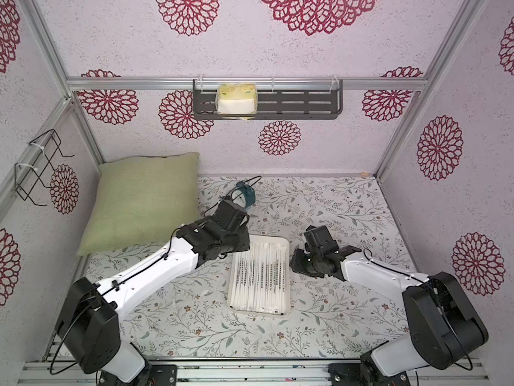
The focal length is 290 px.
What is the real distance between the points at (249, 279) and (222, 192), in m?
0.403
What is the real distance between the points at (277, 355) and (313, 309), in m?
0.176
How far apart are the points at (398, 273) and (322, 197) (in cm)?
66.0
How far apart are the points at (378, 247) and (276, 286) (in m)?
0.406
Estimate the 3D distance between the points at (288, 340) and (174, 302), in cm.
35.5
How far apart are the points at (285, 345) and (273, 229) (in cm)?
39.8
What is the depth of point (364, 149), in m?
1.200
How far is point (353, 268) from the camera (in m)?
0.636
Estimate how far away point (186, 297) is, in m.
0.905
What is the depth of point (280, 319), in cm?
86.2
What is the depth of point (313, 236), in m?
0.753
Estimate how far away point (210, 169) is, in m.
1.269
